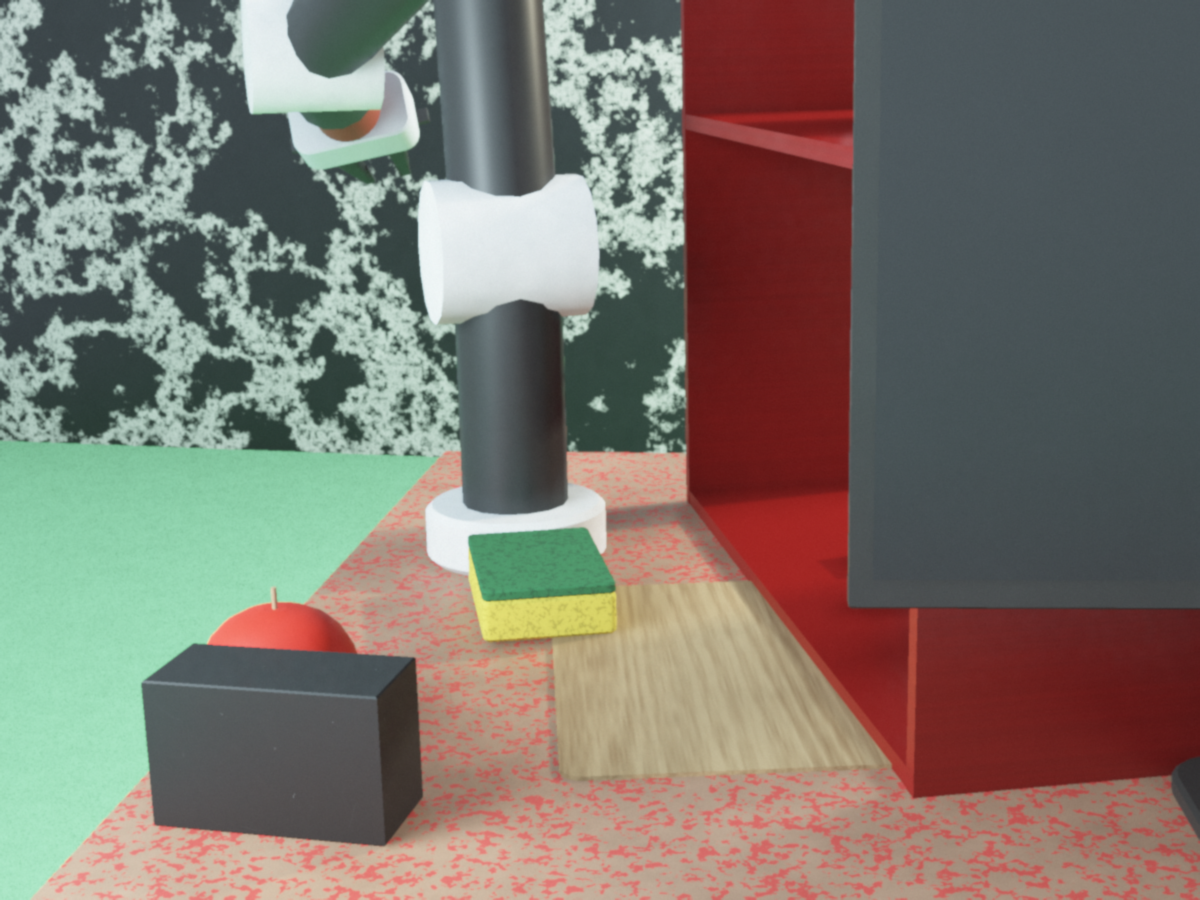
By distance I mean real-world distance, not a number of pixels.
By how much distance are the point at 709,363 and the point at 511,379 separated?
7.66 inches

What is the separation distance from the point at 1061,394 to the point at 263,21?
2.526 feet

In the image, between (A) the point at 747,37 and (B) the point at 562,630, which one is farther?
(A) the point at 747,37

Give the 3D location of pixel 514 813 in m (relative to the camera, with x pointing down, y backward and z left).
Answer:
(0.156, -0.722, 0.037)

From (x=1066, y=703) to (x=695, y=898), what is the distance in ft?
0.636

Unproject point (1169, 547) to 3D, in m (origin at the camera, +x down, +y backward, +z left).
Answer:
(0.036, -0.630, -0.213)

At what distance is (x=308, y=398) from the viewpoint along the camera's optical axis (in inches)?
171.07

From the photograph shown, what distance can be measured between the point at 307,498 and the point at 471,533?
2962 mm

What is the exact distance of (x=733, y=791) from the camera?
738 mm

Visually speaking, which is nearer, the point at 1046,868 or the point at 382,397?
the point at 1046,868

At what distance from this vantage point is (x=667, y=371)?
13.452 ft

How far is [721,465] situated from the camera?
1191mm

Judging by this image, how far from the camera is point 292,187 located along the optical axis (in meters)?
4.219

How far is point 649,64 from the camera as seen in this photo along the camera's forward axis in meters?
3.935

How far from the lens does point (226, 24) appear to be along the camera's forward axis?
4159 mm

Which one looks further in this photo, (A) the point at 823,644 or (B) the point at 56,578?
(B) the point at 56,578

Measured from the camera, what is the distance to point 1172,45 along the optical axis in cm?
58.7
